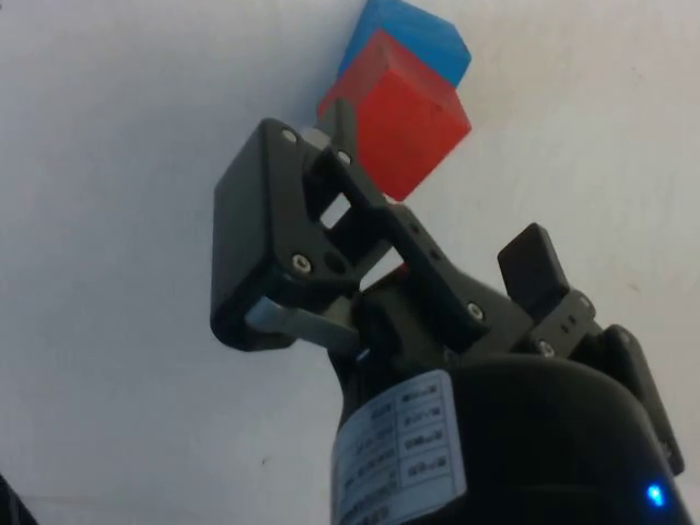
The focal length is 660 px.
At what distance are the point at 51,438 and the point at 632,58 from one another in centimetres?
51.2

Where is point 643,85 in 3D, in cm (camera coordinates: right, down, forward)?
(17.2, -11.1, 39.6)

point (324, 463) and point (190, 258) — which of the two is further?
point (324, 463)

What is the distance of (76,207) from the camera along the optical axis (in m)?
0.420

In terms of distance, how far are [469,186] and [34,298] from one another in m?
0.306

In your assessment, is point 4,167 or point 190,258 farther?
point 190,258

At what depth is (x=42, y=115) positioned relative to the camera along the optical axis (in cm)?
38.2

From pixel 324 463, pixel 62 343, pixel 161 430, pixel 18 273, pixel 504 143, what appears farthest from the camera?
pixel 324 463

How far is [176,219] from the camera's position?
43.0 cm

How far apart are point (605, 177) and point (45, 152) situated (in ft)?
1.139

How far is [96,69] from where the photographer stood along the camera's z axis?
0.368m

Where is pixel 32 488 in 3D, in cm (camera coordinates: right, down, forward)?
(-28.3, 18.9, 59.3)

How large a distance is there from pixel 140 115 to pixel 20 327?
196mm

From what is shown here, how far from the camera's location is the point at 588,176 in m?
0.433

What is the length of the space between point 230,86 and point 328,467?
36.9 cm

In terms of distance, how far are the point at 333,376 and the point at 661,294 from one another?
0.257m

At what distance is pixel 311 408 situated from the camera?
55.5cm

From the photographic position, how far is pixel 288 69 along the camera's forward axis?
1.227ft

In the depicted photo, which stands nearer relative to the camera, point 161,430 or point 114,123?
point 114,123

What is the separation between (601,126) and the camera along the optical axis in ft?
1.346

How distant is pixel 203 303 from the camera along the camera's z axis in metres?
0.476

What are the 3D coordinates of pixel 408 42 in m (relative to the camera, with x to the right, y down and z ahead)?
(0.026, -0.109, 0.314)

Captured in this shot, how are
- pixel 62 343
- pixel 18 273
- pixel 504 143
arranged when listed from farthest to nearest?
pixel 62 343 → pixel 18 273 → pixel 504 143
